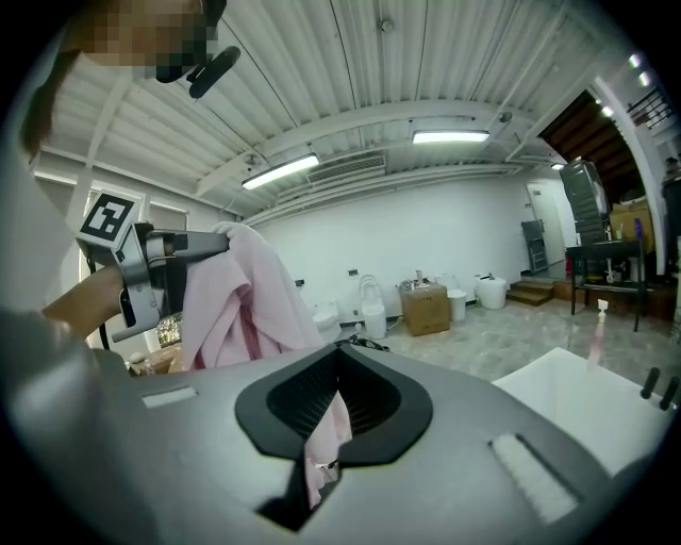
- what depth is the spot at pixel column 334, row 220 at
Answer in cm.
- Its depth is about 307.5 cm.
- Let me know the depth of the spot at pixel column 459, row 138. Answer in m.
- Around 1.456 m.
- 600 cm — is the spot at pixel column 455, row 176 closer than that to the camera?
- Yep.
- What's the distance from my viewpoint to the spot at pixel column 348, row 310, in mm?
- Its depth is about 3021 mm.
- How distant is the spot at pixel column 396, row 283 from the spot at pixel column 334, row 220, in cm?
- My estimate is 167.7 cm.
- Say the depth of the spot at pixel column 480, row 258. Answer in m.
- About 2.529 m.
